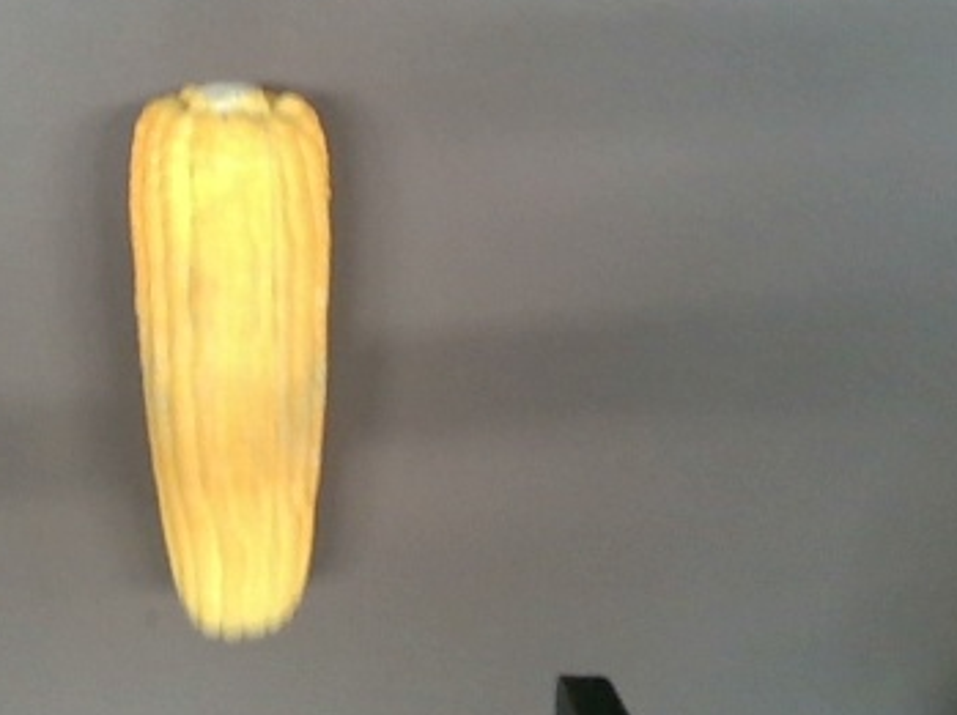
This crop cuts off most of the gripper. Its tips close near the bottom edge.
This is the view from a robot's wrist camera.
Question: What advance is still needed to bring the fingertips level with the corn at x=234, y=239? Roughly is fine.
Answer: 10 cm.

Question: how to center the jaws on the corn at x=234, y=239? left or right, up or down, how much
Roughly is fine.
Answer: 1 cm left / 7 cm up.

